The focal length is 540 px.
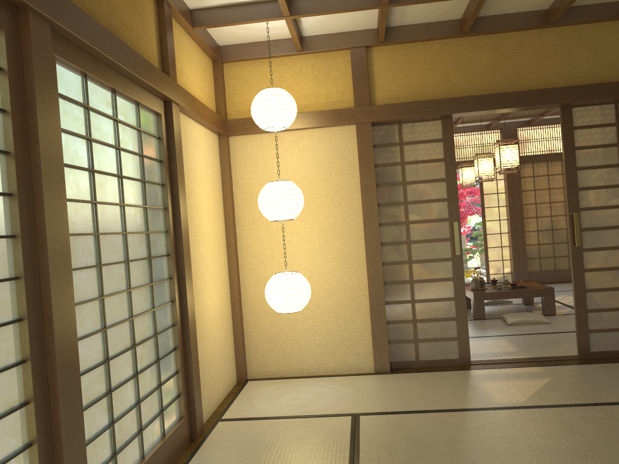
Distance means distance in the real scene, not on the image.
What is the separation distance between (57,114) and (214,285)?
7.85 ft

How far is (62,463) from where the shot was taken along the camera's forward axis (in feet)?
6.59

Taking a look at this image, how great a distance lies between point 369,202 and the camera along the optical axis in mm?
4740

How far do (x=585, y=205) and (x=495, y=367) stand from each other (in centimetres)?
163

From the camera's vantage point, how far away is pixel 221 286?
14.9 ft

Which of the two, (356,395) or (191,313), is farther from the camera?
(356,395)

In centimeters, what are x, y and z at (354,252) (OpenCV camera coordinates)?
(40, 18, 481)

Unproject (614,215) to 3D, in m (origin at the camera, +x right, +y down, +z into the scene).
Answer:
(2.68, -0.14, 4.71)

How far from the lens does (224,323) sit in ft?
15.0

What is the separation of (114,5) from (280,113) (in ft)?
4.81

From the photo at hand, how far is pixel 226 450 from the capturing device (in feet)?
10.8

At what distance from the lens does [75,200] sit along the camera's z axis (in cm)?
234

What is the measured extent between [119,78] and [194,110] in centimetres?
111

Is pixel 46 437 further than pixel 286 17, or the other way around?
pixel 286 17

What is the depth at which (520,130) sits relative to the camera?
9822 mm

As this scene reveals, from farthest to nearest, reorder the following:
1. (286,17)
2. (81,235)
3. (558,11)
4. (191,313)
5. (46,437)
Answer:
(558,11) → (286,17) → (191,313) → (81,235) → (46,437)

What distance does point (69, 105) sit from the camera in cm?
237

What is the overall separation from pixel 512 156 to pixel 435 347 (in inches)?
100

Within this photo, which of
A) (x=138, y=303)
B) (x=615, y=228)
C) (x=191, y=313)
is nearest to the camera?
(x=138, y=303)

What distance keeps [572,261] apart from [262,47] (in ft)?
11.0

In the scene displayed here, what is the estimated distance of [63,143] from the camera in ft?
7.55

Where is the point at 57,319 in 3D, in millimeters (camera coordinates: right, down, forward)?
(-956, 334, 2035)

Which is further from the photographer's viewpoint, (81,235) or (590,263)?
(590,263)
